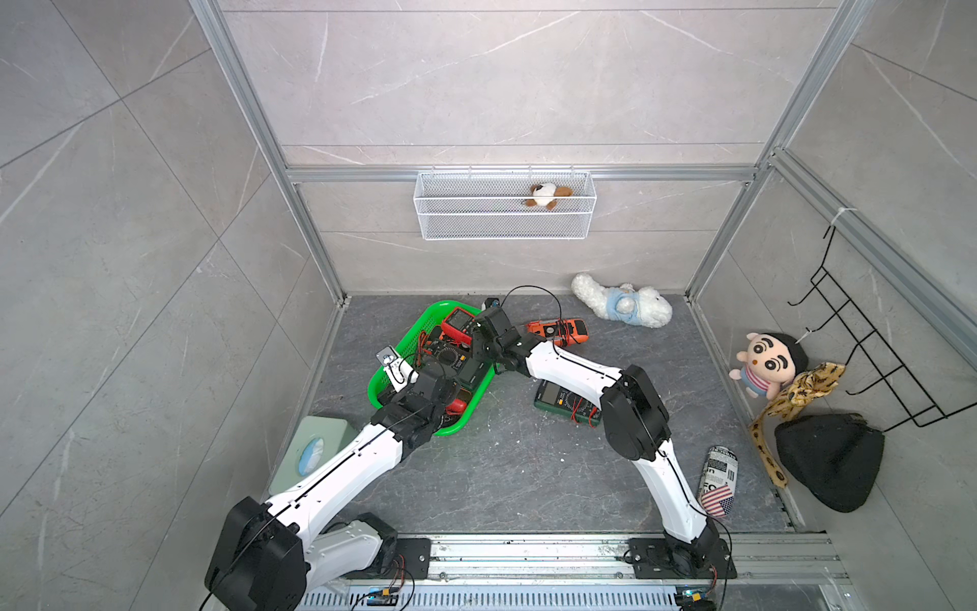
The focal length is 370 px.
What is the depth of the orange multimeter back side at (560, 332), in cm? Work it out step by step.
Edge pixels: (530, 332), (589, 332)
True size ≈ 17.4 cm
Size in the image = 589 − 530 = 59 px
Distance from the camera = focal length × true size / size in the image = 370 × 17.4 / 59 = 109.1 cm
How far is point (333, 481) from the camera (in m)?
0.48
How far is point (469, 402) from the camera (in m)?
0.88
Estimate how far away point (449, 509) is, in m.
0.81
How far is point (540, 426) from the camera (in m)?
0.94
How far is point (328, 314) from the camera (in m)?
1.24
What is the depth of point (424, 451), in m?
0.90
